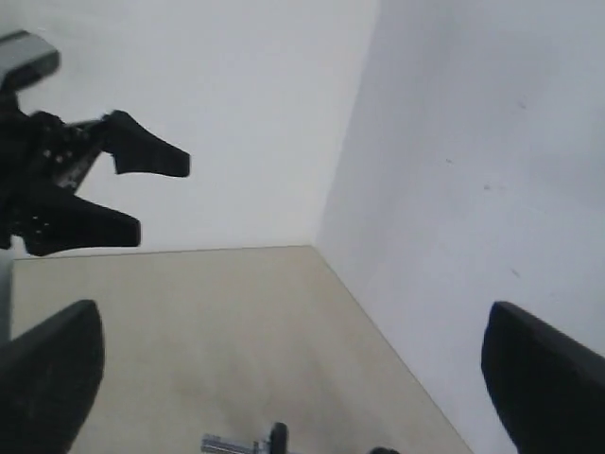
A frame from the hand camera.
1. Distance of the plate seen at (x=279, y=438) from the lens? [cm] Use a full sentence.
The plate seen at (x=279, y=438) lies at roughly 65.1cm from the camera.
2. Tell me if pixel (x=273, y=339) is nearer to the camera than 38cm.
no
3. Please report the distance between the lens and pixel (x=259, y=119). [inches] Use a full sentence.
Relative to the camera, pixel (x=259, y=119) sits at a depth of 40.5in.
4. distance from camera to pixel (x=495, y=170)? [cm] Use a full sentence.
The z-distance from the camera to pixel (x=495, y=170) is 77.5cm.
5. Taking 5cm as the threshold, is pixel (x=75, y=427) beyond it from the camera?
yes
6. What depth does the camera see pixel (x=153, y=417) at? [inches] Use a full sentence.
Looking through the camera, pixel (x=153, y=417) is about 28.7in away.
